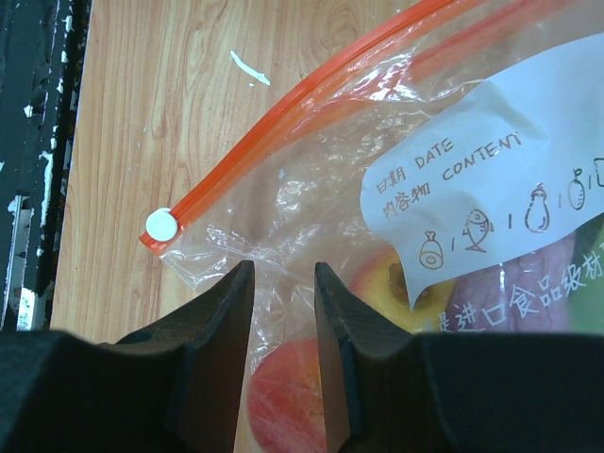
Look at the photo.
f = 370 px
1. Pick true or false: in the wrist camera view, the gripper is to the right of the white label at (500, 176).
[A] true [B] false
[B] false
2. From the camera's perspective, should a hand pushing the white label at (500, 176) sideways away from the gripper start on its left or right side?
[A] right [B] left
[B] left
